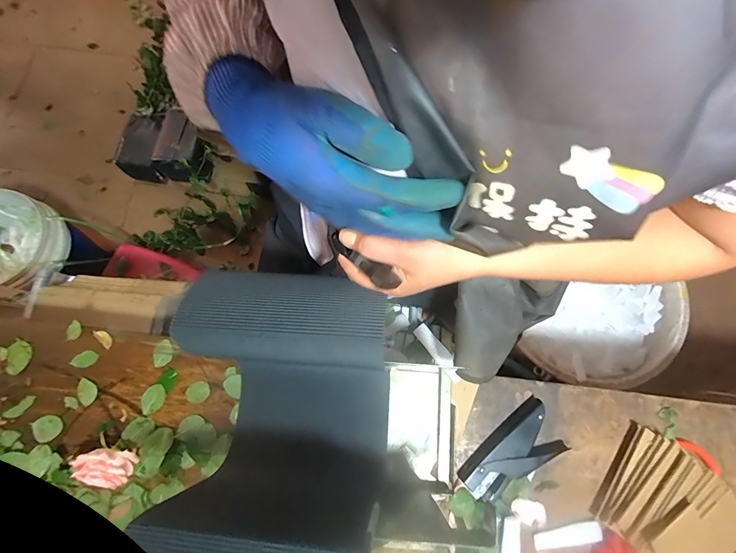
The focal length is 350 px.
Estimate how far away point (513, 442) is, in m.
0.465
